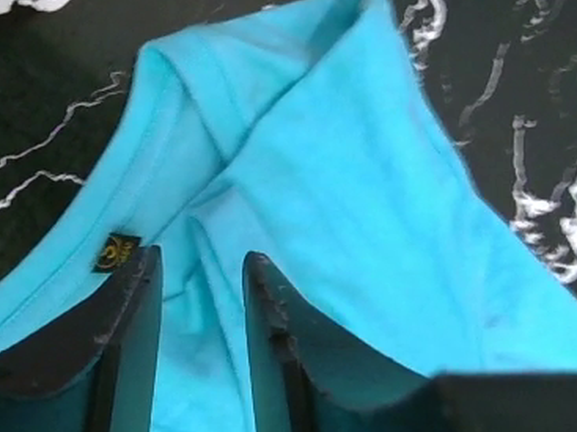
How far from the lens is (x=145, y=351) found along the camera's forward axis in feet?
0.36

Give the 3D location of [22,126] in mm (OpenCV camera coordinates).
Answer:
(-104, -35, 228)

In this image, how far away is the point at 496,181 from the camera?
0.33m

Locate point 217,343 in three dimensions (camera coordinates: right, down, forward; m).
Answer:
(-0.030, 0.053, 0.256)

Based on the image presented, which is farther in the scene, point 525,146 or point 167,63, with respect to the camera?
point 525,146

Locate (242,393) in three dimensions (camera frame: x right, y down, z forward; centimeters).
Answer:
(-1.9, 7.3, 25.4)

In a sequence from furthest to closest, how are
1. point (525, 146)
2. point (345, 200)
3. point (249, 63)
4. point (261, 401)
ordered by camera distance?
point (525, 146) > point (345, 200) > point (249, 63) > point (261, 401)

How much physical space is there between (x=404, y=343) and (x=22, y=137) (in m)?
0.19

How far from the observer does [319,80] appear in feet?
0.87

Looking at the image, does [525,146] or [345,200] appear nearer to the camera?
[345,200]

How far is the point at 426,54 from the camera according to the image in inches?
12.34

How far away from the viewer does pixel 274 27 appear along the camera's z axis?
271mm

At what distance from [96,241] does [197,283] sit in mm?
46

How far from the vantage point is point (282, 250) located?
0.26 metres

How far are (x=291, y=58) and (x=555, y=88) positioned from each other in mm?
166

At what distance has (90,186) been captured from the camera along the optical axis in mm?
234

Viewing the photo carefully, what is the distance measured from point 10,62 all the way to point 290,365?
7.78 inches

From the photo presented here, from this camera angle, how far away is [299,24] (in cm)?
27.7

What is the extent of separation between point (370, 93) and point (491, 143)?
0.300ft

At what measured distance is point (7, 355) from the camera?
8.0 centimetres

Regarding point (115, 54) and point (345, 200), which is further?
point (345, 200)

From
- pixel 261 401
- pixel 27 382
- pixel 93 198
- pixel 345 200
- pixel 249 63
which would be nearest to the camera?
pixel 27 382

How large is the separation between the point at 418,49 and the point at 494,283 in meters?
0.12
